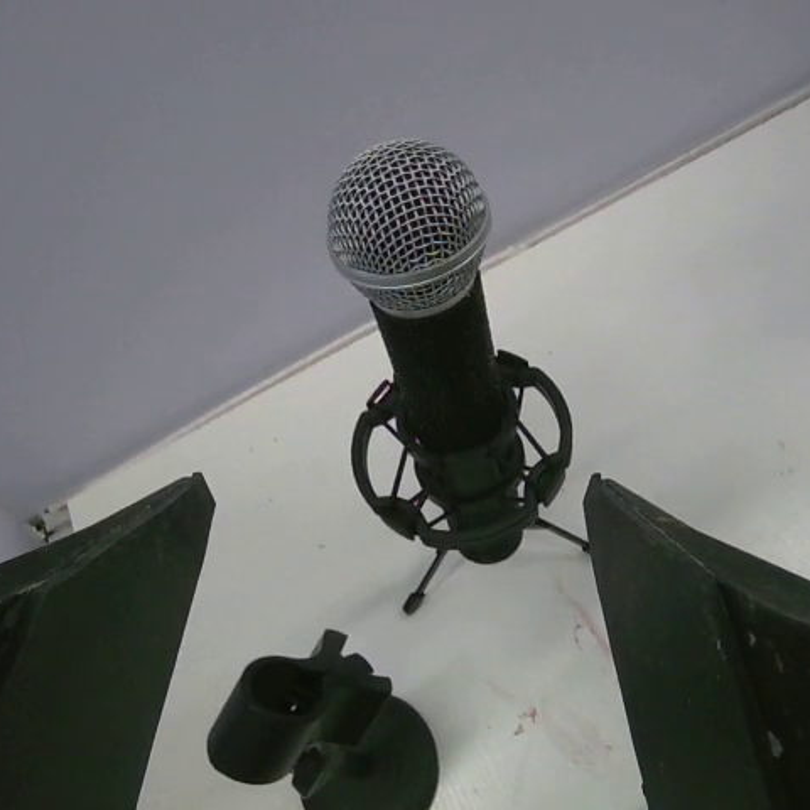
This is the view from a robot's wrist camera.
### Guess how far the black disc near 399,780 is from the lens. No need to be exact. Reply in plain English.
It's roughly 49 cm from the lens.

### fingers to the microphone near 410,218 how far
No need to be exact. Reply in plain English.
The gap is 9 cm.

